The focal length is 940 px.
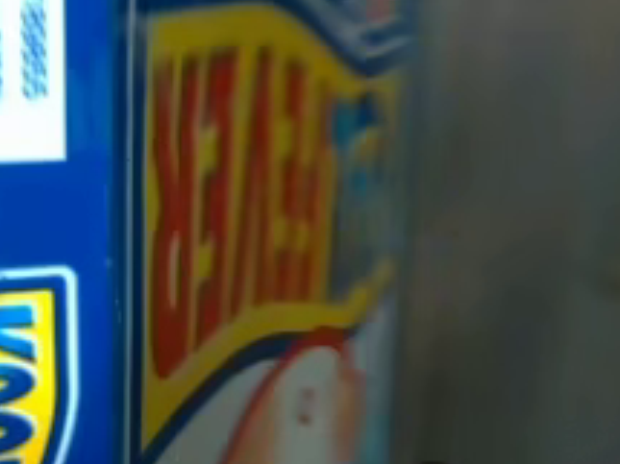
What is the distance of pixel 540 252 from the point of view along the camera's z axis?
0.19 m

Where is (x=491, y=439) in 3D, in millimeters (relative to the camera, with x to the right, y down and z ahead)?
(35, 42, 197)

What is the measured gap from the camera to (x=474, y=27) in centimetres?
17.1

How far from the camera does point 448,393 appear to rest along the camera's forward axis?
0.19 m

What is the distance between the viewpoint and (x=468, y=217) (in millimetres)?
181

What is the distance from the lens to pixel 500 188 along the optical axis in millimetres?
181

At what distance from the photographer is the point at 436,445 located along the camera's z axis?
0.638ft

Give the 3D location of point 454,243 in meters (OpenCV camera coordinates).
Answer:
(0.026, 0.002, 0.182)

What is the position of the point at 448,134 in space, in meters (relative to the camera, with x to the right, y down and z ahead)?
(0.024, -0.018, 0.175)

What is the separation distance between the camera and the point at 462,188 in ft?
0.59

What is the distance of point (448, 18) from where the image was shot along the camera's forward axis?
0.555 feet

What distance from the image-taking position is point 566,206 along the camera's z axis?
0.609 ft
